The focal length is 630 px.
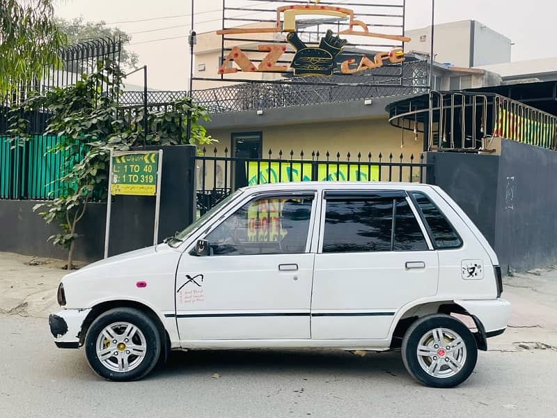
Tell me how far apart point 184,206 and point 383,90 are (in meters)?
9.17

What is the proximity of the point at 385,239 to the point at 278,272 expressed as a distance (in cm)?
99

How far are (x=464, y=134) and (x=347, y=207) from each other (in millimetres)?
5435

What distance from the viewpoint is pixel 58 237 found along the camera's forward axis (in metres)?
10.6

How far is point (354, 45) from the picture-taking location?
48.6 ft

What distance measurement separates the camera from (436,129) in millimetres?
12047

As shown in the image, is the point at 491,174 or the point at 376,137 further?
the point at 376,137

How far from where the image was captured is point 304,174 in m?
12.8

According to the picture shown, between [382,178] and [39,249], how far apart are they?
334 inches

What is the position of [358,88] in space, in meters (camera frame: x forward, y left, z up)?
(17.41, -2.21, 3.35)

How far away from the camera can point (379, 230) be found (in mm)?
5574

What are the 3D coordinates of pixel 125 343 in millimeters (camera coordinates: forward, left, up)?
(5391, 1311, -1150)

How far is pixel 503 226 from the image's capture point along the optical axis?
10.4 metres

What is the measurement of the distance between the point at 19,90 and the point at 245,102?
8.74m

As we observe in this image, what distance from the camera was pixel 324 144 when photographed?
731 inches

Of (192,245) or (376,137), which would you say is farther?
(376,137)

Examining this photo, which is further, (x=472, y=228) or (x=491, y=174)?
(x=491, y=174)

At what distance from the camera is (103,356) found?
5395 millimetres

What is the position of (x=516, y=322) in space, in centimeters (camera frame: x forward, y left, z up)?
(799, -302, -145)

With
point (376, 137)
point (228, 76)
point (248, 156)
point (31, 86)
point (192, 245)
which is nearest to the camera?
point (192, 245)

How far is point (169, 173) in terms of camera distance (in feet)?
31.2

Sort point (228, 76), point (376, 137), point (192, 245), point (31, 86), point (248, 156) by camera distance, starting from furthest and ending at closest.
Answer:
point (228, 76) > point (248, 156) > point (376, 137) > point (31, 86) > point (192, 245)

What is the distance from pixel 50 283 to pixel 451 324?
6.51m
